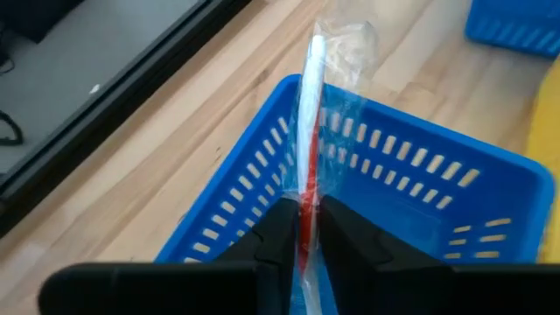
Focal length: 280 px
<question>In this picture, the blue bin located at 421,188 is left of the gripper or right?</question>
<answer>Right.</answer>
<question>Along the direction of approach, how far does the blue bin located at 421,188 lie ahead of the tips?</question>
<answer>Approximately 3.1 cm.</answer>
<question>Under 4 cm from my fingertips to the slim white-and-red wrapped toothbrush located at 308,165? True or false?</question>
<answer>True.</answer>
